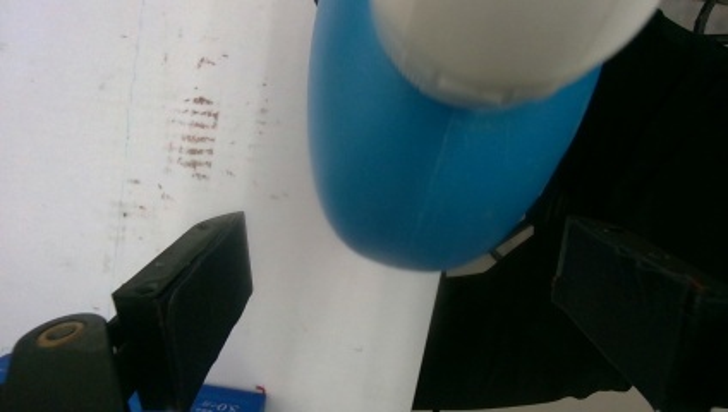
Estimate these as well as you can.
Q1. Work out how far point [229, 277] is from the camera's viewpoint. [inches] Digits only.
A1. 3.5

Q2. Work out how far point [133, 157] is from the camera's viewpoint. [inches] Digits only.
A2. 13.1

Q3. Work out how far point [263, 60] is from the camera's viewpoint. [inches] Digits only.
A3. 12.8

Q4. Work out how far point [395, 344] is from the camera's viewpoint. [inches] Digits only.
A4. 14.0

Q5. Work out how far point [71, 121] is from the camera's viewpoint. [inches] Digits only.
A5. 12.9

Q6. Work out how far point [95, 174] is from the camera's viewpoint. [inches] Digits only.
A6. 13.1

